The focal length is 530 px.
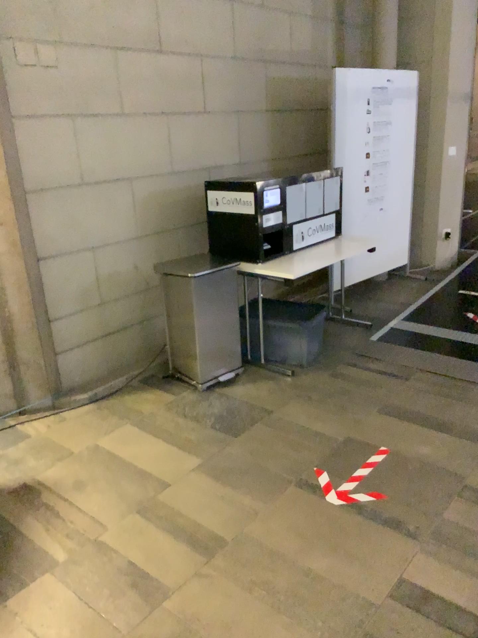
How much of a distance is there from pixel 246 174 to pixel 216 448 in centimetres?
255

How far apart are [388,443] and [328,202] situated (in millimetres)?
1936

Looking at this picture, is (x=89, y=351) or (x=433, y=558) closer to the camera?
(x=433, y=558)

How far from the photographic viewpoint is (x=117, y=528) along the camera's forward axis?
7.23 feet

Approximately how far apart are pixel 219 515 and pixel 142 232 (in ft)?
7.00

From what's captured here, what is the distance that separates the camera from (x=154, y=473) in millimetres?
2551

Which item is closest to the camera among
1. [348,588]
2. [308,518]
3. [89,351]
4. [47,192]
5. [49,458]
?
[348,588]

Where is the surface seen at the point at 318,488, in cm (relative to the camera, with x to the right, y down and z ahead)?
(36, 79, 238)

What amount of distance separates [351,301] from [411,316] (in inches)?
24.9

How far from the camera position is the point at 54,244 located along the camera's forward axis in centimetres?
321

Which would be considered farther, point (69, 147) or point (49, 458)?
point (69, 147)

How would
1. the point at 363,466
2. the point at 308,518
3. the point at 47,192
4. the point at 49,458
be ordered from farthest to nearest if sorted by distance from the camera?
the point at 47,192, the point at 49,458, the point at 363,466, the point at 308,518

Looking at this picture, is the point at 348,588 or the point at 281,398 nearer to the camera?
the point at 348,588

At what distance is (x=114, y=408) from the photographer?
10.5 feet

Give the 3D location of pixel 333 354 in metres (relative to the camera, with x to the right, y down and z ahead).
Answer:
(0.68, 0.30, 3.79)

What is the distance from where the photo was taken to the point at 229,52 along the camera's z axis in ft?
13.4

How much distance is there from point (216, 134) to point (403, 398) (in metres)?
2.43

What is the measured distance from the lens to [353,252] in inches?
148

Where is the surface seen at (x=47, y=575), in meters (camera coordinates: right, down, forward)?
(-0.71, 0.98, 1.99)

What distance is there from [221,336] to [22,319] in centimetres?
120

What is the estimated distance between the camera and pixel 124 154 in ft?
11.5

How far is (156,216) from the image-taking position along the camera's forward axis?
380 cm

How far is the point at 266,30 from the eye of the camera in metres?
4.37
